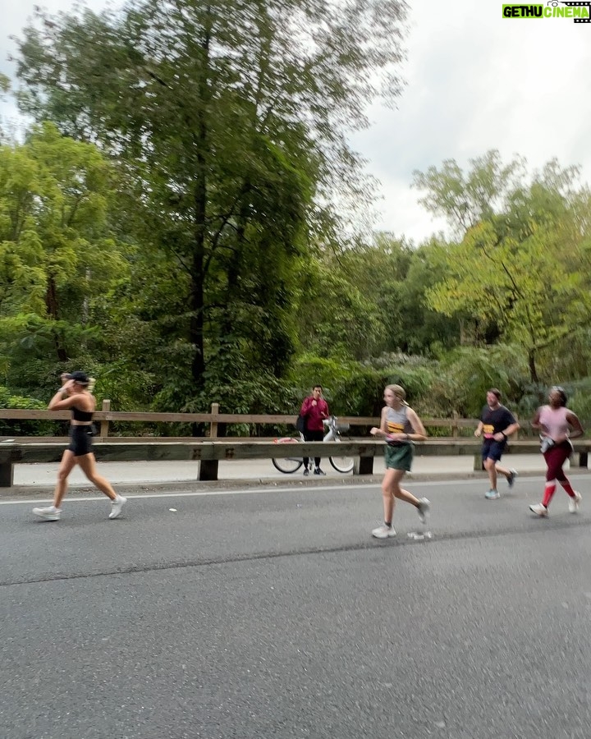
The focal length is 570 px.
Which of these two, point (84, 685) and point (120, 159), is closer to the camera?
point (84, 685)

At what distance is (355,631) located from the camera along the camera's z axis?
3986mm

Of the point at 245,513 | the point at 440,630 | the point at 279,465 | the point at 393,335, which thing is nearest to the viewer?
the point at 440,630

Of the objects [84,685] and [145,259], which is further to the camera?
[145,259]

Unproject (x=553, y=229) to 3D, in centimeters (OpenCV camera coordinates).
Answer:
(1073, -582, 2352)

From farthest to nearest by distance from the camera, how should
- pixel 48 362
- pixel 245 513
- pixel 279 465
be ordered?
pixel 48 362 > pixel 279 465 > pixel 245 513

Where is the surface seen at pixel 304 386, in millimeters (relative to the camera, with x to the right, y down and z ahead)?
(324, 578, 19422)

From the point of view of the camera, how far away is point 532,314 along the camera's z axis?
74.0 ft

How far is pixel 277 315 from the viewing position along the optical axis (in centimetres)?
1712

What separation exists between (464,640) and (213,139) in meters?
13.6

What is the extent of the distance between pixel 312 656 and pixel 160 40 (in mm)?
15628

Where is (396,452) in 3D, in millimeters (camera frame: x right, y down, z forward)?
(1180, 970, 6586)

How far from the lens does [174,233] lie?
52.0ft

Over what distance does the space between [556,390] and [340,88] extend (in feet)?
39.8

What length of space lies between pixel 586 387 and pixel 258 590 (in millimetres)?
20695

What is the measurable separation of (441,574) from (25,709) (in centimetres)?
370

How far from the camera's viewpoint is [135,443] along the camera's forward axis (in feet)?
29.2

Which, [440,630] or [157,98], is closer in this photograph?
[440,630]

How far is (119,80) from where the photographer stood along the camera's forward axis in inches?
559

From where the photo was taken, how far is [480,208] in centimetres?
2997

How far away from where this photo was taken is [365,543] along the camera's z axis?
626cm

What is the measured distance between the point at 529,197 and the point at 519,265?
8.12 metres

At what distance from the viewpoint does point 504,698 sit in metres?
3.16
